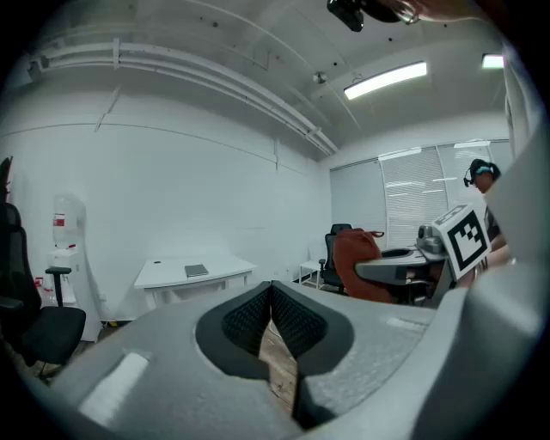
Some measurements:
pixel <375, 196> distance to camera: 211.6 centimeters
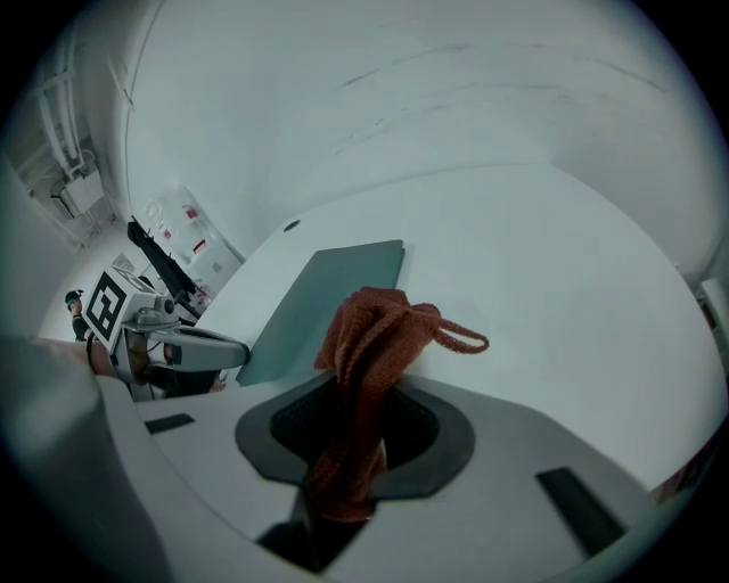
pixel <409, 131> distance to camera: 35.1 centimeters
